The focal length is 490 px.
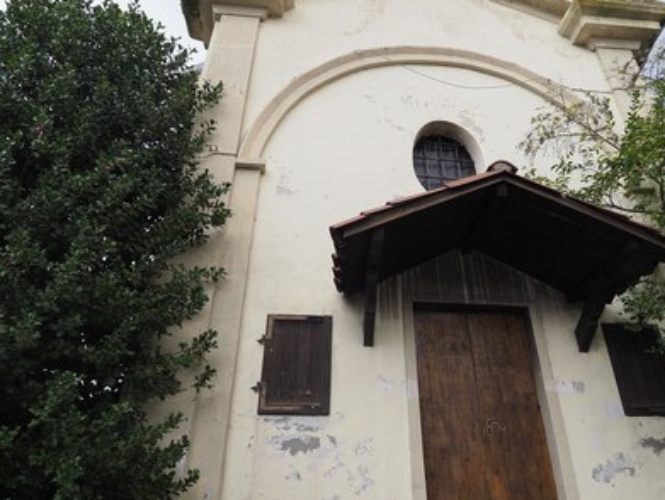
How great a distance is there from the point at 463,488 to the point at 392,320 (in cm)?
180

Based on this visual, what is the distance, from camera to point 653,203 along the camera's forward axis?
19.4 ft

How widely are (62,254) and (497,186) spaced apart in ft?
12.5

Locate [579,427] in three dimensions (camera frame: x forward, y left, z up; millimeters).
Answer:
(4828, -2539, -1834)

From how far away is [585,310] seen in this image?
5175 mm

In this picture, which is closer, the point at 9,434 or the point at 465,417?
the point at 9,434

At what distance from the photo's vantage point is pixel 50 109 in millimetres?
4513

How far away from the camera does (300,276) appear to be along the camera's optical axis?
17.7 ft

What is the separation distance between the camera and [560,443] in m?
4.77

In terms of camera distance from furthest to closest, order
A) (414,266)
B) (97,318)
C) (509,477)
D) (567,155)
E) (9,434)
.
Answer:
(567,155)
(414,266)
(509,477)
(97,318)
(9,434)

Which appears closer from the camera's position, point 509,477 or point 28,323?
point 28,323

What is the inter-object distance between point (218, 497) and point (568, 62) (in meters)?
7.99

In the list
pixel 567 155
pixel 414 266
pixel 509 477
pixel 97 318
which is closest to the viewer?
pixel 97 318

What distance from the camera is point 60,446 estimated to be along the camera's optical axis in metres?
3.25

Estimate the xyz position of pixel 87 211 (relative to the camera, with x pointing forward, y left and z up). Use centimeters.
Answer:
(407, 194, 29)

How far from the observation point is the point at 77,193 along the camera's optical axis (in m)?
4.15

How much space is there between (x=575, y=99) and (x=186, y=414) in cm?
680

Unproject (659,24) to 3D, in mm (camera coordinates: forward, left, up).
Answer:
(8201, -5551, 3806)

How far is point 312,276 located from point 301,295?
9.7 inches

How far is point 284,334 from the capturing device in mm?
5047

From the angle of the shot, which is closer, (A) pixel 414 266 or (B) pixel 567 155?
(A) pixel 414 266

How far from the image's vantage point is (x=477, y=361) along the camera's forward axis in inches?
207

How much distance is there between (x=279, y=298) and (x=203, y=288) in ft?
2.62
